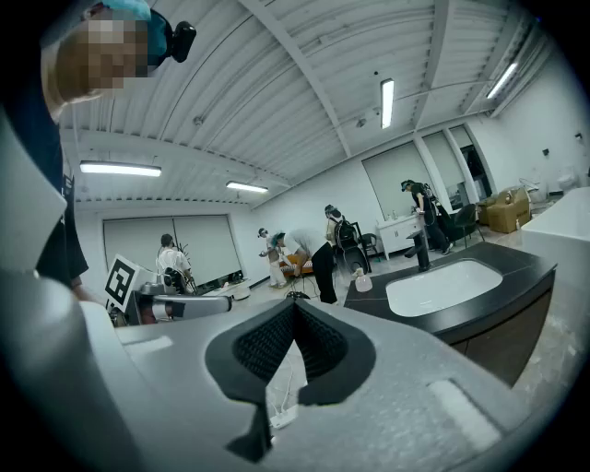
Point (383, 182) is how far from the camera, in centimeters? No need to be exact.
305
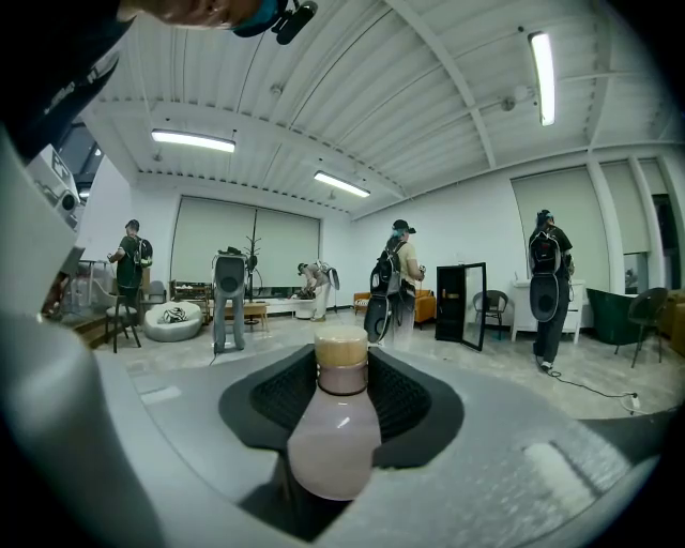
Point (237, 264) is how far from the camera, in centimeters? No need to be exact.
147
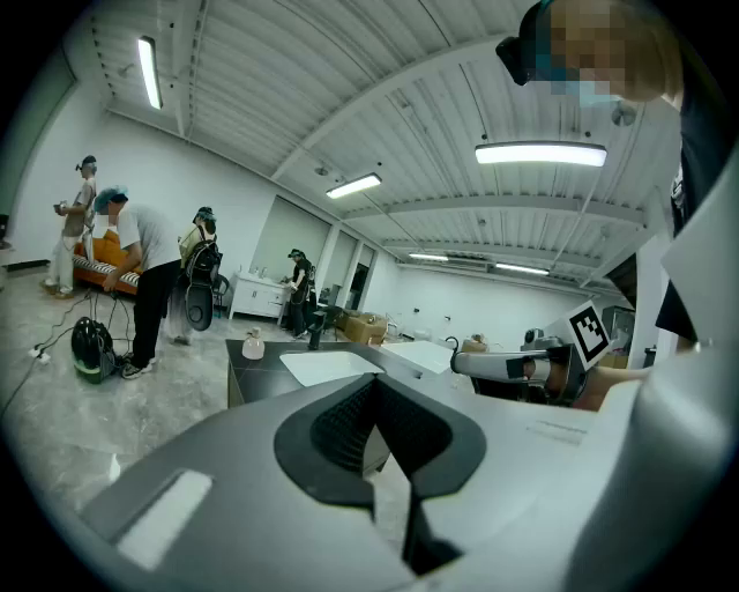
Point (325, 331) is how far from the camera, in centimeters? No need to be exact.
362
